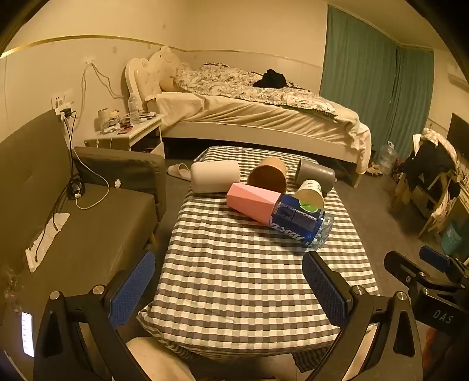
Prompt: Is the grey cup at (316, 173) lost if only the right half of the frame is kept?
Response: No.

Prompt: If you cut the photo in half but wanted to keep the grey cup at (316, 173), which half would you keep, left or right?
Response: Right.

